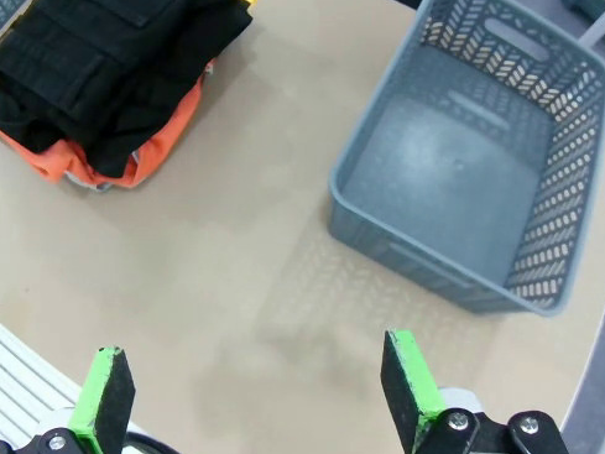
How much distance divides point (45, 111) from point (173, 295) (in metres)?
0.221

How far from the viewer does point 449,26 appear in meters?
0.479

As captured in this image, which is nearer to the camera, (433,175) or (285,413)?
(285,413)

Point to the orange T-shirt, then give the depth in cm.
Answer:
[147, 150], 42.7 cm

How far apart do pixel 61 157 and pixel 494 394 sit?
1.632 feet

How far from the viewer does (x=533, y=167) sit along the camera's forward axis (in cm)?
49.0

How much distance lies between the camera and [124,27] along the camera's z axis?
0.347 meters

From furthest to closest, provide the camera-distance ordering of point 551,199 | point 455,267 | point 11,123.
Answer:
point 551,199, point 11,123, point 455,267

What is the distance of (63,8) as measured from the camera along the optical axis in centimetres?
36.8

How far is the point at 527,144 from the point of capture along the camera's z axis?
49.8 centimetres

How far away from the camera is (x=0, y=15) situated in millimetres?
498

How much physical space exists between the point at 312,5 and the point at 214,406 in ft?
1.603

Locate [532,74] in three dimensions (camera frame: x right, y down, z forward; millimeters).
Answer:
(278, -183, 473)

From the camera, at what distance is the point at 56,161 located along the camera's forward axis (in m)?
0.382

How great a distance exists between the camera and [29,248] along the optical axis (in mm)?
435

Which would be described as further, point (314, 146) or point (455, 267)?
point (314, 146)

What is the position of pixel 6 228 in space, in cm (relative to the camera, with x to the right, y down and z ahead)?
(-33.8, 0.0, 44.0)

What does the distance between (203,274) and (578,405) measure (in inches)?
57.94
